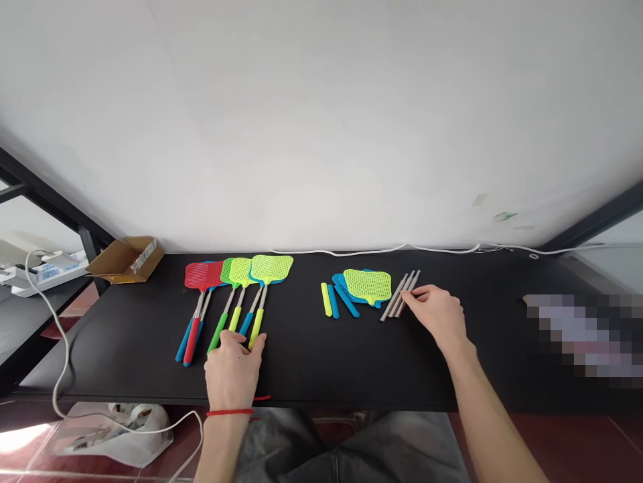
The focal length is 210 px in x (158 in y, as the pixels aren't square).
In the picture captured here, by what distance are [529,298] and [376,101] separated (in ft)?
1.91

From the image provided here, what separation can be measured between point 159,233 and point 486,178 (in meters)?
0.79

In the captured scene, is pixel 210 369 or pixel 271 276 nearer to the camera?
pixel 210 369

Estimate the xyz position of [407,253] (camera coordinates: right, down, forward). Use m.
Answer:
(0.228, 0.044, 0.614)

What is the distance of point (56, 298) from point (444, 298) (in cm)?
85.8

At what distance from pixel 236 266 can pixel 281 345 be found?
0.849 ft

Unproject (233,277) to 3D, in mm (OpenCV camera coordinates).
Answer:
(-212, 116, 491)

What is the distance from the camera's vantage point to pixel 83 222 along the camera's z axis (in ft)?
1.41

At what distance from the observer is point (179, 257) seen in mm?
615

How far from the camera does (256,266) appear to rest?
1.714 ft

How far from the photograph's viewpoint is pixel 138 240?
21.82 inches

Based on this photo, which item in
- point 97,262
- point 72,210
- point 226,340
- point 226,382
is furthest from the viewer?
point 97,262

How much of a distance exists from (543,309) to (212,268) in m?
0.70

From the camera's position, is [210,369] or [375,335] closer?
[210,369]

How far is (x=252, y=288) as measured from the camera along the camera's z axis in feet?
1.56

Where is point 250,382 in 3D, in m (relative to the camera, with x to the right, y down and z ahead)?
(-0.099, 0.258, 0.283)

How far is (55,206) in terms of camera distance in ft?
1.28

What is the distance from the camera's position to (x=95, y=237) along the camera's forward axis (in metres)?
0.46

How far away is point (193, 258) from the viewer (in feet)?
2.04

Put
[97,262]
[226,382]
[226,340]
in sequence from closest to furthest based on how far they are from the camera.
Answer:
1. [226,382]
2. [226,340]
3. [97,262]

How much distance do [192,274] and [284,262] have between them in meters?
0.23

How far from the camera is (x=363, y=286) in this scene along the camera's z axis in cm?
48.5

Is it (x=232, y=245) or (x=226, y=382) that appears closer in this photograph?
(x=226, y=382)
